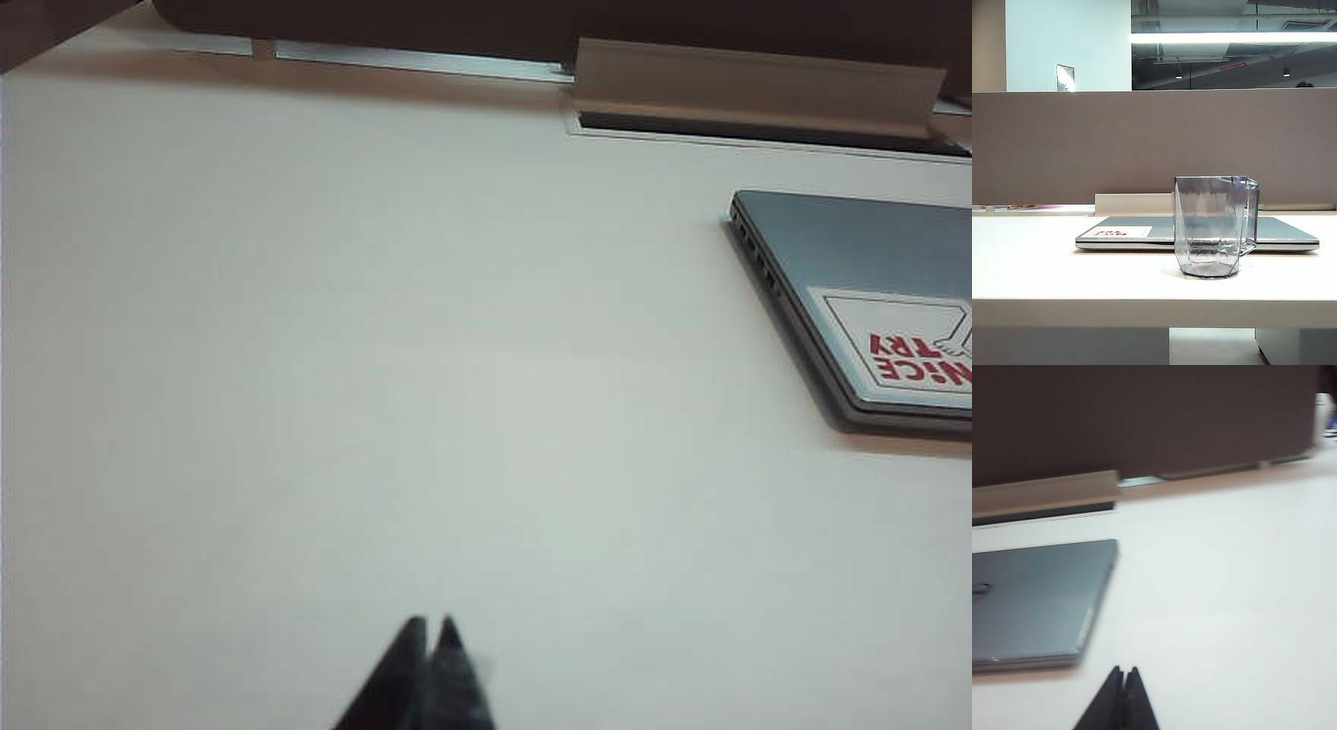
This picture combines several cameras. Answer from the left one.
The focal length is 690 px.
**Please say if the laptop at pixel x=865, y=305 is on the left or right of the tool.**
Right

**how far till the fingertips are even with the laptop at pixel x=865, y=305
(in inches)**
Approx. 11.0 in

